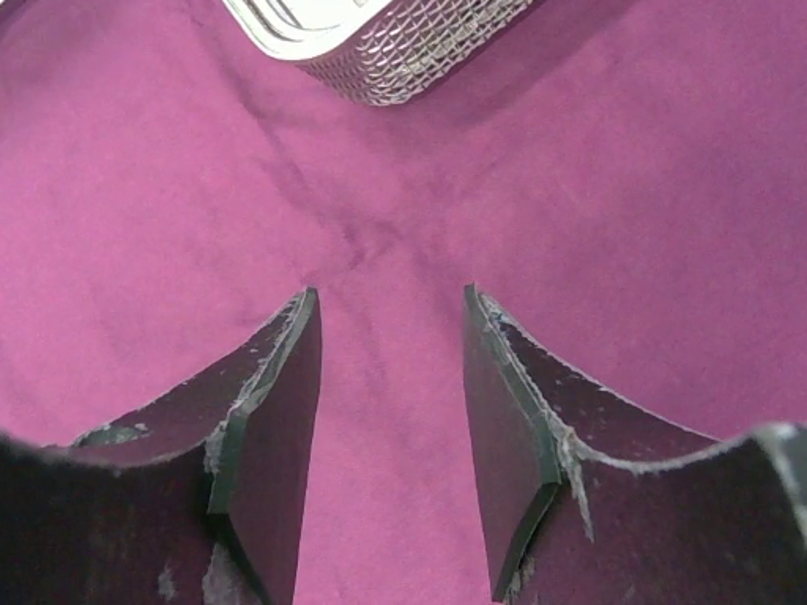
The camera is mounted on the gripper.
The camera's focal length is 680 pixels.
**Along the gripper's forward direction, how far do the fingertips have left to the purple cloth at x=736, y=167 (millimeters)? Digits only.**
76

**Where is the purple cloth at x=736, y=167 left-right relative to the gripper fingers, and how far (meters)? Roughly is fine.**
right 0.11

